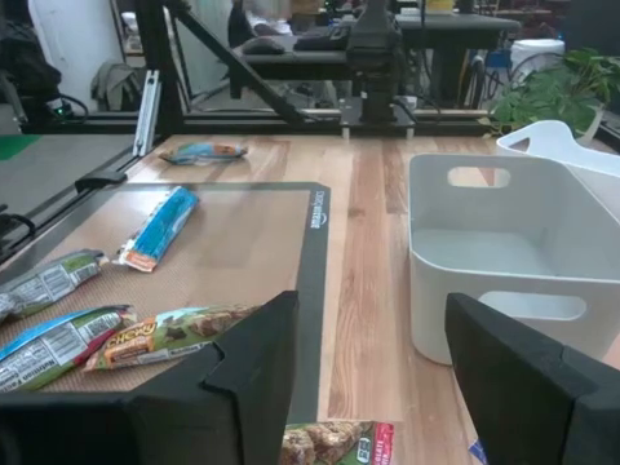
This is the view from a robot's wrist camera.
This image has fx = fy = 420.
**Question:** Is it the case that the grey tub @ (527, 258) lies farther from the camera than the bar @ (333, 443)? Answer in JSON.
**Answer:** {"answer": true}

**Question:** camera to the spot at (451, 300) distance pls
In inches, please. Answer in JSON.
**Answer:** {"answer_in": 4.0}

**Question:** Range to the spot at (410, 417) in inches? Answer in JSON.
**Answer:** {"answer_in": 9.6}

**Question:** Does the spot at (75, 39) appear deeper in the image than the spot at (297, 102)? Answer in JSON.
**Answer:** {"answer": true}

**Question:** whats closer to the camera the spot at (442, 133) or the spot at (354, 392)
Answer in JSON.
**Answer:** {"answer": "spot at (354, 392)"}

